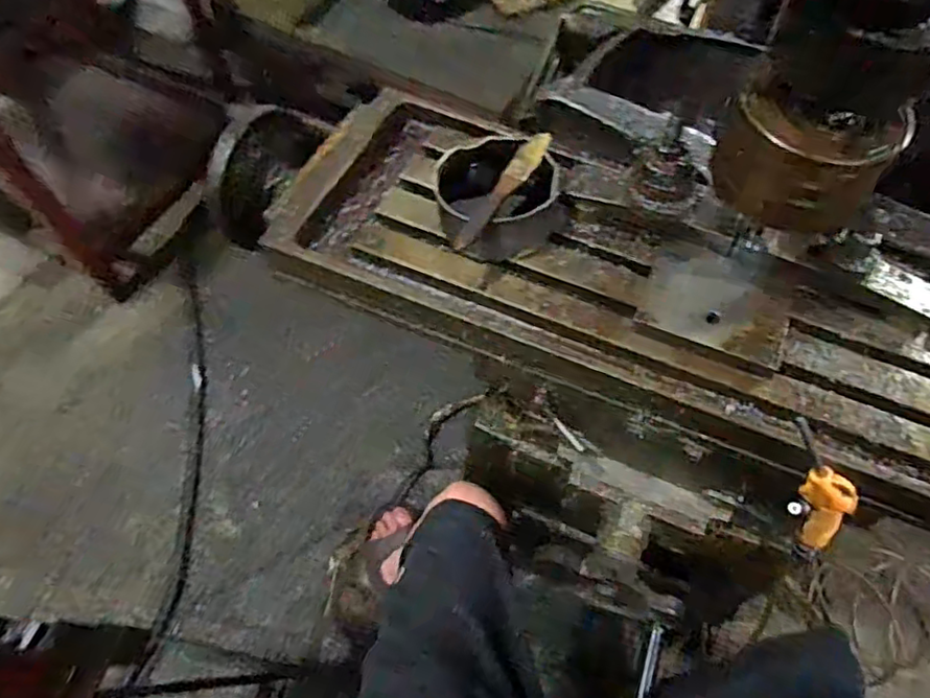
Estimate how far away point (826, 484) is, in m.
0.558
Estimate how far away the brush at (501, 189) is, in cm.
57.6
